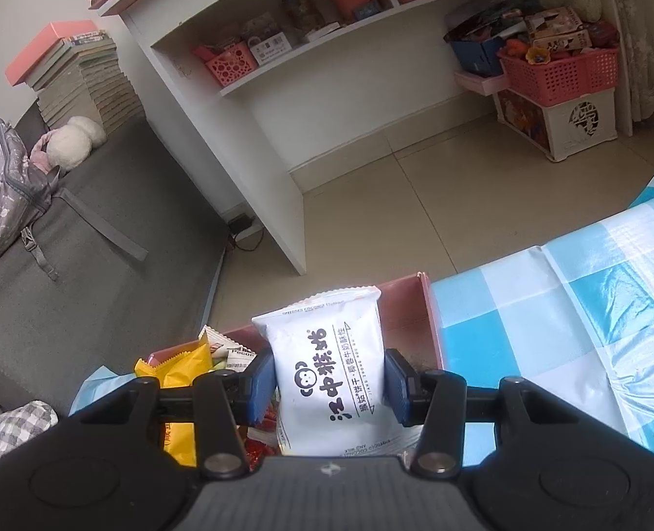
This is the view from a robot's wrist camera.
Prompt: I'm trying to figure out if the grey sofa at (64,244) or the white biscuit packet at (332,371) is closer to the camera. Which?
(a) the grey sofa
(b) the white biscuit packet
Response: b

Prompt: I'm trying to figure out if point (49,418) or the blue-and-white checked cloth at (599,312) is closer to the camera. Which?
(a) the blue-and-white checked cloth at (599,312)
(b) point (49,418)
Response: a

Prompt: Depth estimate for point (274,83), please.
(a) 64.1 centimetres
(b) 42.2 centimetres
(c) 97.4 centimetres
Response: c

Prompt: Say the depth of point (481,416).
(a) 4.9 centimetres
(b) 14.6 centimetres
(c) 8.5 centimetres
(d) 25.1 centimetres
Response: c

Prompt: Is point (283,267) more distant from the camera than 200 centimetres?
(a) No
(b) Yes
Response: a

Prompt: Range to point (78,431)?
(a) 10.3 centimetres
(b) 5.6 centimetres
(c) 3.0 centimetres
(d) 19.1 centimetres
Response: b

